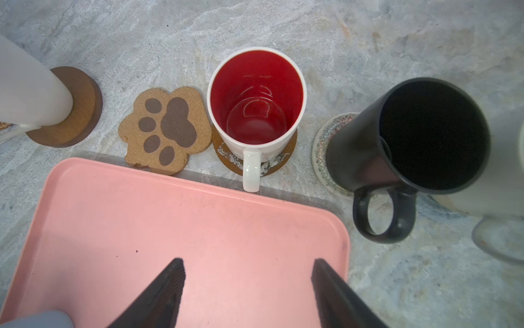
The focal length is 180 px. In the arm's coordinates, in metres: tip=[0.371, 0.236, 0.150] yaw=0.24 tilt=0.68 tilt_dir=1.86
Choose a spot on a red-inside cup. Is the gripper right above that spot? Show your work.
Red-inside cup: at (259, 75)
Going straight down, the gripper lands at: (255, 233)
Offset right in the picture ≈ 0.005 m
Offset up in the picture ≈ 0.153 m
Picture right, in the arm's axes = (cos(yaw), sin(yaw)) = (cos(0.24), sin(0.24)) = (0.971, 0.238)
Picture up, in the arm's axes = (-sin(yaw), cos(yaw)) = (-0.238, 0.971)
Move = offset right × picture right + offset up × picture up = 0.005 × (0.971, 0.238) + 0.153 × (-0.238, 0.971) = (-0.032, 0.150) m
New position = tip + move = (0.371, 0.236) + (-0.032, 0.150) = (0.339, 0.386) m
Distance to move = √((-0.032)² + 0.150²) = 0.153 m
Lined up (within 0.02 m)? 0.153 ≥ 0.02, so no
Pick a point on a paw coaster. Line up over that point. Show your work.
Paw coaster: at (164, 131)
Going straight down, the gripper lands at: (255, 233)
Offset right in the picture ≈ -0.127 m
Offset up in the picture ≈ 0.124 m
Picture right, in the arm's axes = (cos(yaw), sin(yaw)) = (cos(0.24), sin(0.24)) = (0.971, 0.238)
Picture up, in the arm's axes = (-sin(yaw), cos(yaw)) = (-0.238, 0.971)
Move = offset right × picture right + offset up × picture up = -0.127 × (0.971, 0.238) + 0.124 × (-0.238, 0.971) = (-0.153, 0.090) m
New position = tip + move = (0.371, 0.236) + (-0.153, 0.090) = (0.218, 0.326) m
Distance to move = √((-0.153)² + 0.090²) = 0.178 m
Already lined up (within 0.02 m)? 0.178 ≥ 0.02, so no
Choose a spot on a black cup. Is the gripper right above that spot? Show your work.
Black cup: at (413, 145)
Going straight down, the gripper lands at: (255, 233)
Offset right in the picture ≈ 0.166 m
Offset up in the picture ≈ 0.089 m
Picture right, in the arm's axes = (cos(yaw), sin(yaw)) = (cos(0.24), sin(0.24)) = (0.971, 0.238)
Picture up, in the arm's axes = (-sin(yaw), cos(yaw)) = (-0.238, 0.971)
Move = offset right × picture right + offset up × picture up = 0.166 × (0.971, 0.238) + 0.089 × (-0.238, 0.971) = (0.140, 0.126) m
New position = tip + move = (0.371, 0.236) + (0.140, 0.126) = (0.511, 0.362) m
Distance to move = √(0.140² + 0.126²) = 0.188 m
Lined up (within 0.02 m)? 0.188 ≥ 0.02, so no
